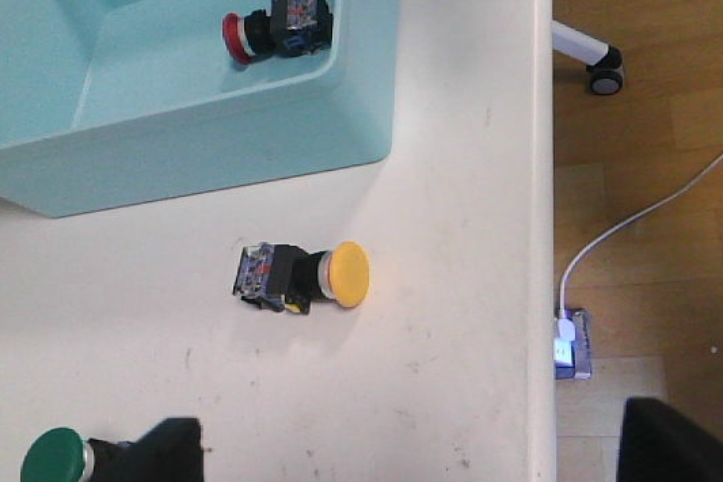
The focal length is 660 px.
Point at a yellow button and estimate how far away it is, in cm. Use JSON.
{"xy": [349, 262], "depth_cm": 38.9}
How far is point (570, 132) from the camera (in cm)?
135.5
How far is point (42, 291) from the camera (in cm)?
49.8
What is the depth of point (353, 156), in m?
0.43
